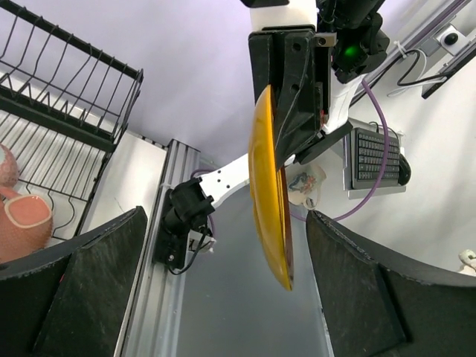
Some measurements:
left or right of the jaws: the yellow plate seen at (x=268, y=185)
right

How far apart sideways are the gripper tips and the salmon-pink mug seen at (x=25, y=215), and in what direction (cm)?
left: 27.7 cm

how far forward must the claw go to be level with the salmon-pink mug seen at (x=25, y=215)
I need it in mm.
123 mm

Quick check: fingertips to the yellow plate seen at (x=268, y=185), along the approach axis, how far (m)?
0.021 m

